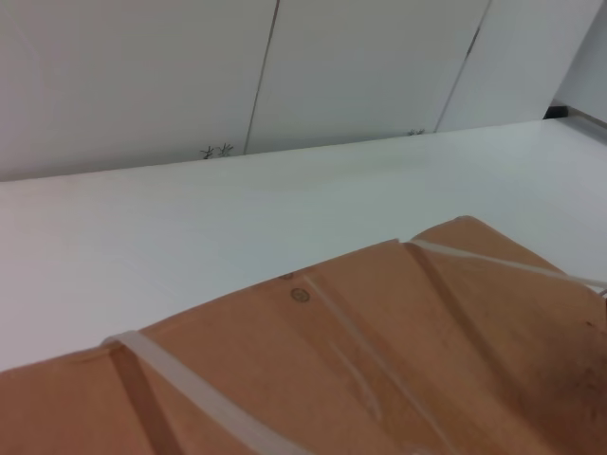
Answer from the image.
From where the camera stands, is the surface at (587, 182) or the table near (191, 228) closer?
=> The table near (191, 228).
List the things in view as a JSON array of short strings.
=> ["brown fabric-like item with pale strips", "white surface", "white panels"]
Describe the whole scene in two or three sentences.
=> A brown, fabric-like item with pale strips running across it fills the lower part of the view. It lies on a smooth white surface, with white panels standing along the back.
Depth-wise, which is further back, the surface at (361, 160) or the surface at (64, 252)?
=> The surface at (361, 160).
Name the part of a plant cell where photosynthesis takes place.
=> The chloroplast
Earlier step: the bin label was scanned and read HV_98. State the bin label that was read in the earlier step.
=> The bin label read HV_98.
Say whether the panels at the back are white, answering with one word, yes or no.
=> Yes
